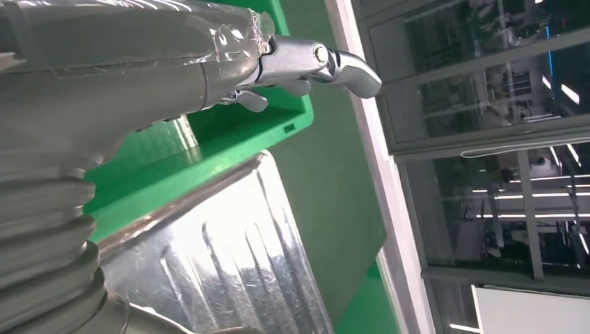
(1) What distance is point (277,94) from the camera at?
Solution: 358 mm
